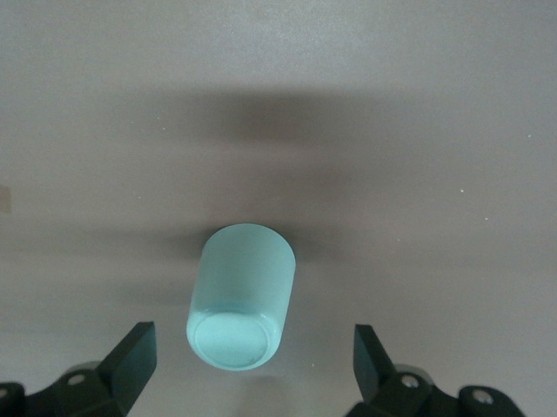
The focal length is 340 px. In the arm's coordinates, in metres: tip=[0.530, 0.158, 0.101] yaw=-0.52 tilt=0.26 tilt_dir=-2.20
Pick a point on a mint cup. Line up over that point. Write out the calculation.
Mint cup: pixel (241, 295)
Spot straight below the gripper: (263, 288)
Error right in the picture: about -0.011 m
Error up in the picture: about 0.002 m
Picture right, in the arm's axes = (cos(yaw), sin(yaw)) = (cos(-0.52), sin(-0.52)) = (0.868, -0.497)
Picture up, in the arm's axes = (-sin(yaw), cos(yaw)) = (0.497, 0.868)
Move = error right * picture right + error up * picture up = -0.011 * (0.868, -0.497) + 0.002 * (0.497, 0.868) = (-0.009, 0.007) m
Goal = tip + move = (0.530, 0.158) + (-0.009, 0.007) = (0.521, 0.165) m
Distance to move = sqrt((-0.009)^2 + 0.007^2) = 0.011 m
Lined up before the move (within 0.02 m)? 0.011 < 0.02, so yes
